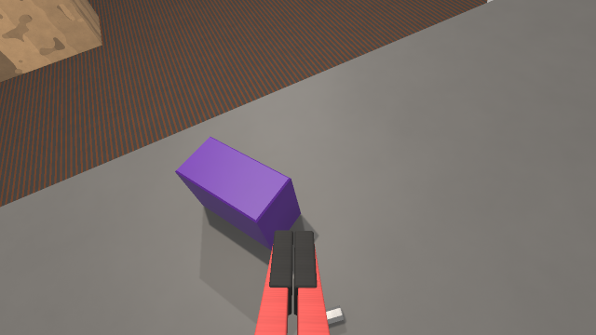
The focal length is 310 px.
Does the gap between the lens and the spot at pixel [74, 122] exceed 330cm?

no

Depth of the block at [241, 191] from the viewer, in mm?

221mm

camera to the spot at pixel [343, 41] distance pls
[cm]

187cm

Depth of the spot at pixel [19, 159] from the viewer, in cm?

166cm

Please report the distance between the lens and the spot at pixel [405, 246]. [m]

0.24m

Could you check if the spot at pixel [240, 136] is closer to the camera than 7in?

no

